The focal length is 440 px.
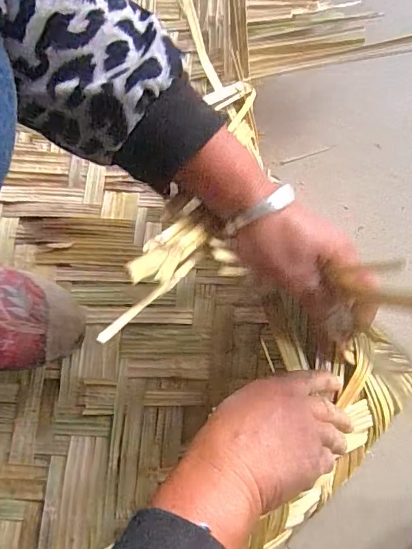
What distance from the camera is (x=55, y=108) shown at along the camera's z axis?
28.8 centimetres

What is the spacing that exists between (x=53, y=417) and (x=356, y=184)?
38.7cm

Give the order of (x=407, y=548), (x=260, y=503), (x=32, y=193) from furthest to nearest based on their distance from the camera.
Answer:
(x=32, y=193), (x=407, y=548), (x=260, y=503)

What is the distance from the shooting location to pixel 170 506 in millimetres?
243

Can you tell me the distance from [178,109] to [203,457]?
215 millimetres

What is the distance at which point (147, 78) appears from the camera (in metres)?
0.27

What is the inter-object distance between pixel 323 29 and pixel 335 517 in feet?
1.58

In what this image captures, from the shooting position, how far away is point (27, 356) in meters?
0.44

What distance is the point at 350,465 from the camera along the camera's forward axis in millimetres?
375

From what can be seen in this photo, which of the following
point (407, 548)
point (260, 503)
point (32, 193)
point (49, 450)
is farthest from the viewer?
point (32, 193)

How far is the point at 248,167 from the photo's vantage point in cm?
29.7

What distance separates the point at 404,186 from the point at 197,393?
30.4cm

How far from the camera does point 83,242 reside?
48.0cm

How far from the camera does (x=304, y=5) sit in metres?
0.50

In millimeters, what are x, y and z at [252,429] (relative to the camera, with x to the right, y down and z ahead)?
(32, 102, 283)

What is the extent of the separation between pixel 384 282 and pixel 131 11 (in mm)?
227

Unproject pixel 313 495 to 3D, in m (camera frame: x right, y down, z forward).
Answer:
(0.092, 0.188, 0.354)

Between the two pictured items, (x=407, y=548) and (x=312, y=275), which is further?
(x=407, y=548)

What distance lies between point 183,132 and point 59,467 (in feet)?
1.09

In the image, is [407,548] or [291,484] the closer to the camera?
[291,484]

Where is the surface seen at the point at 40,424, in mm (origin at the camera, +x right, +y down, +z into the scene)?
(-153, 146, 449)

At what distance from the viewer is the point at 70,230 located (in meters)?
0.49

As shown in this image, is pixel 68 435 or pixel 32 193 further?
pixel 32 193
